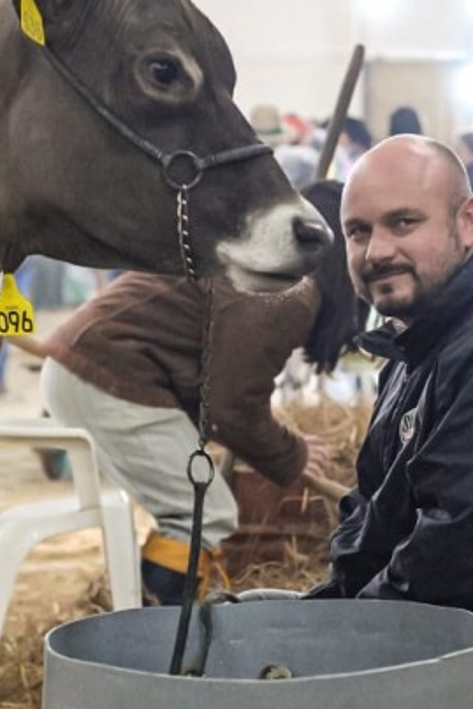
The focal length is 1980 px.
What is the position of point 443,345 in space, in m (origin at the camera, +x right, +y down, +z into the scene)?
(0.33, -0.01, 3.15)

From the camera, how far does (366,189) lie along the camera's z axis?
3.25 m

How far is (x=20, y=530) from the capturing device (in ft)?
16.1

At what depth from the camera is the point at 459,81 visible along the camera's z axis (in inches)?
965

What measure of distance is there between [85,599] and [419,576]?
8.61ft

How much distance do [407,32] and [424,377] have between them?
22371mm

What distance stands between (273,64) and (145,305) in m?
20.5

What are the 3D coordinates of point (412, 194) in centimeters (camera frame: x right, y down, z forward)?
(28, -26, 320)

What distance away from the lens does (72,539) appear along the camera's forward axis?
793 centimetres

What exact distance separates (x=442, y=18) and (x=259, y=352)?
21.1m

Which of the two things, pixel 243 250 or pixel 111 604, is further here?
pixel 111 604

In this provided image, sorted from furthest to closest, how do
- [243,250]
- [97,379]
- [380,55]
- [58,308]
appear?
[380,55] > [58,308] > [97,379] > [243,250]

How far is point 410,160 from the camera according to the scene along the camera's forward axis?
3238 millimetres

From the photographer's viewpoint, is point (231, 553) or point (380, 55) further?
point (380, 55)

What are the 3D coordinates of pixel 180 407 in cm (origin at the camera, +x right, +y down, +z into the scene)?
(-14, 13, 483)

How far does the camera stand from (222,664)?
2824 millimetres

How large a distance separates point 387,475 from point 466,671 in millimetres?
819

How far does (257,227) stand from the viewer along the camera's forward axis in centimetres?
284

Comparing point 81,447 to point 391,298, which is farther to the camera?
point 81,447

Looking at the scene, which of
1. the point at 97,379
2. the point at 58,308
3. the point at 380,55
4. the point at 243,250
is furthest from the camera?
the point at 380,55

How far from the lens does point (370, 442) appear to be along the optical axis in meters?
3.33

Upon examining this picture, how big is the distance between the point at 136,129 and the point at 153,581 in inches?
90.8

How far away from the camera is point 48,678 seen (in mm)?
2445
